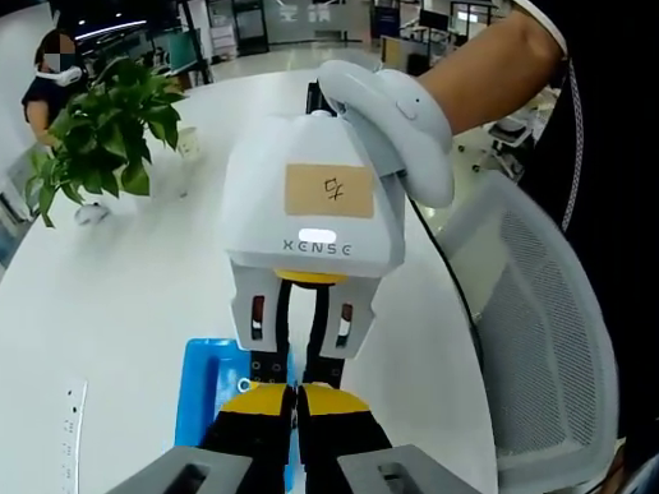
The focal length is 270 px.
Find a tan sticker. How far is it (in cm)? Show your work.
Pixel: (317, 190)
Edges: (286, 189), (372, 192)
Apparent size = √((372 - 286)² + (192 - 189)²) = 86 px
Actual size ≈ 2.4 cm
Depth = focal length × actual size / apparent size = 270 × 2.4 / 86 = 7.5 cm
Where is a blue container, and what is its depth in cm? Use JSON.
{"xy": [215, 363], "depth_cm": 31.8}
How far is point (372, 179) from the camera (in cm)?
7.4
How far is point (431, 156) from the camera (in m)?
0.069
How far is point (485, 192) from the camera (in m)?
0.316
